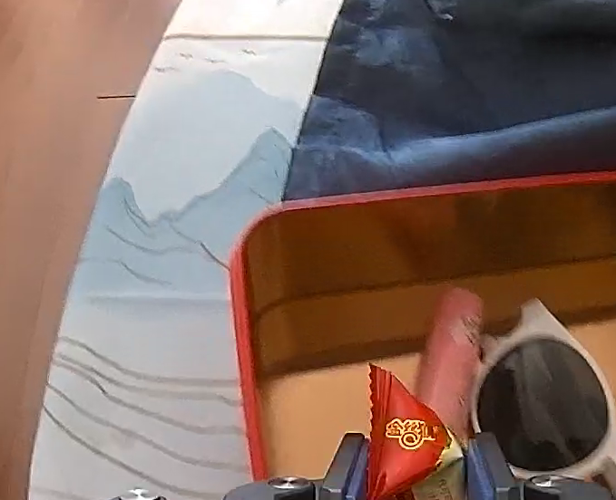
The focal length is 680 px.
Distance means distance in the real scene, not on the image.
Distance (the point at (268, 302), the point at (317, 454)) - 4.9 cm
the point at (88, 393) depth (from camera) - 22.1 cm
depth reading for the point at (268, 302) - 21.3 cm
